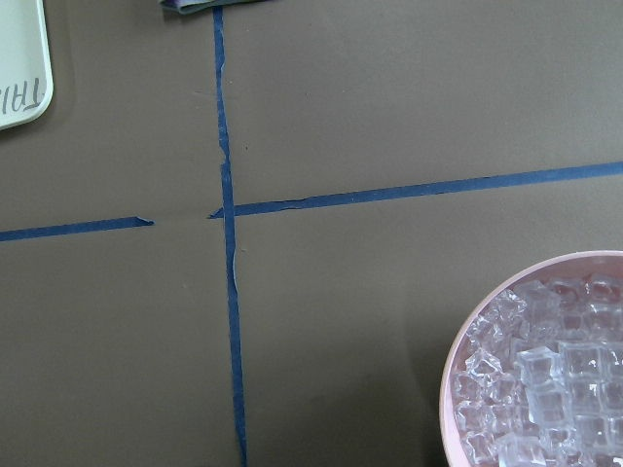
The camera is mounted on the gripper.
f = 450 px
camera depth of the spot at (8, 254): 17.7 in.
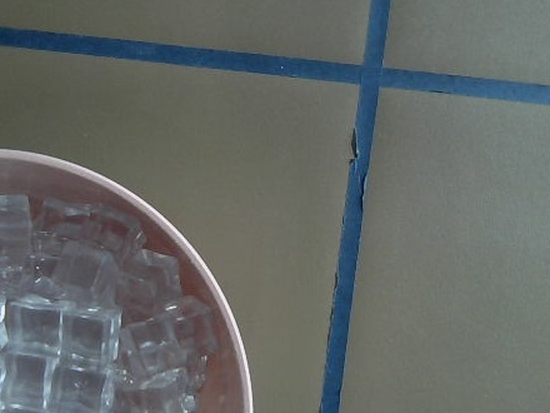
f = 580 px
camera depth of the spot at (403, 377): 12.4 in.
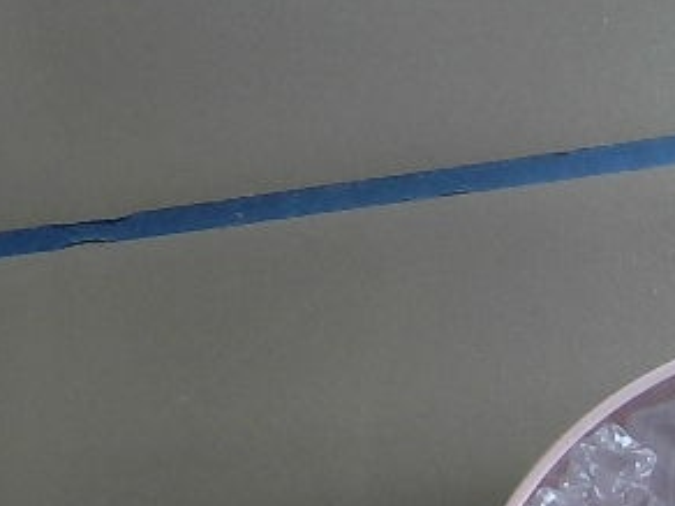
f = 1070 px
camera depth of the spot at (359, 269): 15.3 in.
